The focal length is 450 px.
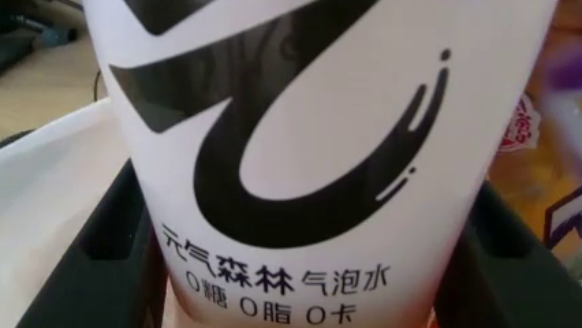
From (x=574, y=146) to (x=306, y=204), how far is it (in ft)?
0.259

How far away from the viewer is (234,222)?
2.54 inches

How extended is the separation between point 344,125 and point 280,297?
0.032 meters

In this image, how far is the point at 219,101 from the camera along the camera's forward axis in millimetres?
54

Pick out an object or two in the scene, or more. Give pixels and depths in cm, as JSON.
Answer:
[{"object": "white bottle", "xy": [329, 100], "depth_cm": 5.3}]

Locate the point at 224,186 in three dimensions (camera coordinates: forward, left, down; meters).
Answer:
(0.061, 0.009, 0.003)

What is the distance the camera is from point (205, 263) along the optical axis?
7.2cm

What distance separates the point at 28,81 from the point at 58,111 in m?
0.094

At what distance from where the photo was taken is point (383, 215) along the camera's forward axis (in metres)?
0.064

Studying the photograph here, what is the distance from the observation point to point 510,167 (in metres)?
0.119

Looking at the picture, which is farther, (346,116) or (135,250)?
(135,250)

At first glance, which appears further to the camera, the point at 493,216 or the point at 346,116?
the point at 493,216

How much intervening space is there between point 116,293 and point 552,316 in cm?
6.8

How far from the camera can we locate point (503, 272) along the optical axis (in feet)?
0.260

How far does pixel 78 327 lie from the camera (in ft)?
0.214

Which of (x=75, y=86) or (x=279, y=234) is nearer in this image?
(x=279, y=234)

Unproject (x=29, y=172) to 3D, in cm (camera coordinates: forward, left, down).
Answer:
(17.5, 10.6, 0.4)

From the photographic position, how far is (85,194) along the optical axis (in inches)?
7.97
